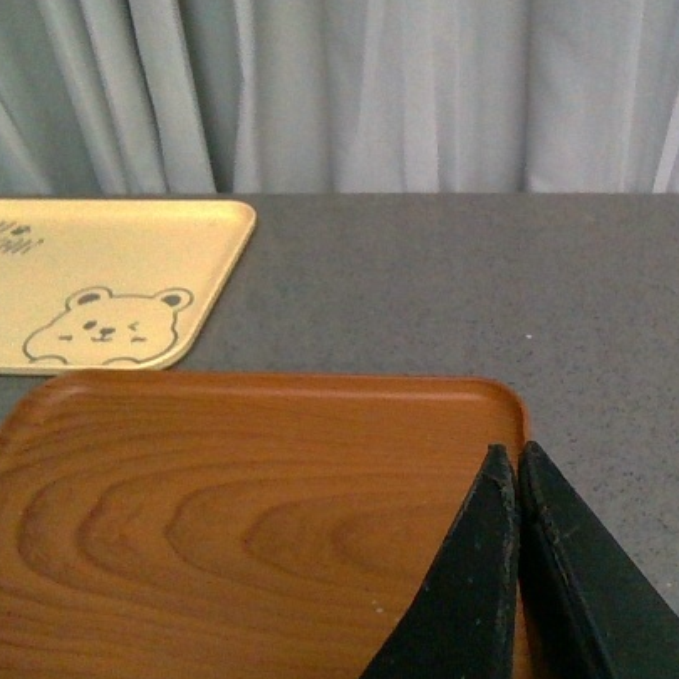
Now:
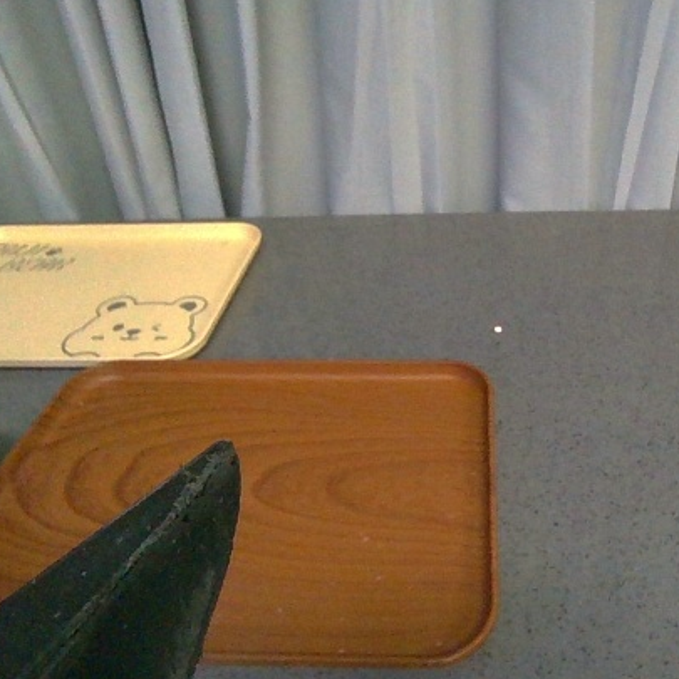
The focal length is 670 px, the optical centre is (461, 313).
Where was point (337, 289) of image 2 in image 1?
[343, 282]
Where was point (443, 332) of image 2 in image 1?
[465, 339]
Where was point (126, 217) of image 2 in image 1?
[103, 188]
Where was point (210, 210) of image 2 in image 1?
[198, 183]
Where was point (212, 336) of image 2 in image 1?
[198, 338]
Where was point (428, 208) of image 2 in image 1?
[444, 186]
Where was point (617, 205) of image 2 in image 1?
[658, 187]
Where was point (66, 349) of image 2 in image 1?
[28, 352]
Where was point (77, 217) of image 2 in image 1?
[48, 189]
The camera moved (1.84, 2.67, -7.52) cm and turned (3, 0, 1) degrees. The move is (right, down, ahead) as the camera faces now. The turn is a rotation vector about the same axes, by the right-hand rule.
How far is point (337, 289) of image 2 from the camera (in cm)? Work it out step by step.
In image 1: (343, 282)
Lens distortion: small
Corrected for the turn = (343, 282) rotated by (-3, 0, -1) degrees = (343, 319)
Shift in y = 319 - 289 = 30 px
Pixels from centre = 319 - 313 = 6 px
Depth = (focal length * move down - pixels from centre * move ahead) / shift = (670 * 2.67 - 6 * (-7.52)) / 30 = (1788.9 - (-45.12)) / 30 = 1834.02 / 30 = 61.1 cm
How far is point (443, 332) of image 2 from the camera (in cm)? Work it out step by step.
In image 1: (465, 339)
Lens distortion: small
Corrected for the turn = (465, 339) rotated by (-3, 0, -1) degrees = (466, 374)
Shift in y = 374 - 332 = 42 px
Pixels from centre = 374 - 313 = 61 px
Depth = (focal length * move down - pixels from centre * move ahead) / shift = (670 * 2.67 - 61 * (-7.52)) / 42 = (1788.9 - (-458.72)) / 42 = 2247.62 / 42 = 53.5 cm
